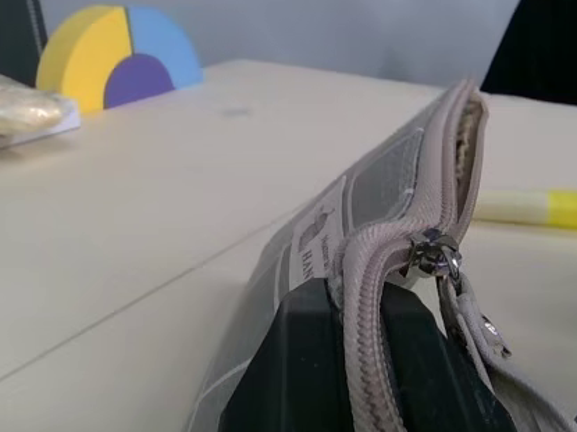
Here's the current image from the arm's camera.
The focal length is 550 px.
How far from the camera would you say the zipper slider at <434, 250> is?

9.1 centimeters.

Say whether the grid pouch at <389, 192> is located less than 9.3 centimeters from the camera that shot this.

No.

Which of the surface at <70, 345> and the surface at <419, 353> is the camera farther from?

The surface at <70, 345>.

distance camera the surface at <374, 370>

6.4 centimeters.

